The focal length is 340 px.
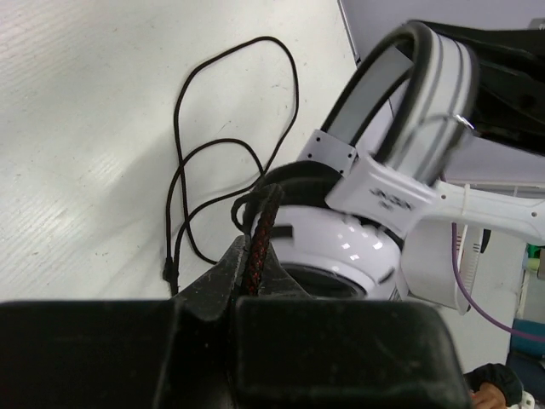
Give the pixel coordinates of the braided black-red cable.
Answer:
[260,229]

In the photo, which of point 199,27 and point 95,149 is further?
point 199,27

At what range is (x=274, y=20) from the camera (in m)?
0.454

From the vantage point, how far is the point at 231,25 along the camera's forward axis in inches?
15.71

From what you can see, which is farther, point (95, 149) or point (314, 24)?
point (314, 24)

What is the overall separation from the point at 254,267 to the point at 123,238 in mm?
259

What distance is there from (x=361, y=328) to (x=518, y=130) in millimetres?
235

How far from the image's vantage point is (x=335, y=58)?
0.579m

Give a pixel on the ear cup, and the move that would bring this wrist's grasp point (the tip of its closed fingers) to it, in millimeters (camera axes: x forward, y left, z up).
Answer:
(341,246), offset (42, -48, -5)

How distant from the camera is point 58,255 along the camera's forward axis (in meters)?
0.282

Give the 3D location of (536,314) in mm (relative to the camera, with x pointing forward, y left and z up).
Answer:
(2088, -1710, -676)

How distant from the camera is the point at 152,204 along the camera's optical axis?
0.344 metres

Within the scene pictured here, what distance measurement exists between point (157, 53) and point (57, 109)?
0.114 metres

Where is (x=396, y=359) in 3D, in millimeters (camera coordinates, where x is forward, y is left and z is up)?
(31, -12, -14)

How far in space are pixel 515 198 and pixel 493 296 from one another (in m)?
2.150

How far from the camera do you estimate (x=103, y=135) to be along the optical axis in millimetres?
301

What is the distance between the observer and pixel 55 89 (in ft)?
0.882

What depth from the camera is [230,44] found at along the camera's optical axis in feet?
1.316

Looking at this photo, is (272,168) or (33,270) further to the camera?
(272,168)
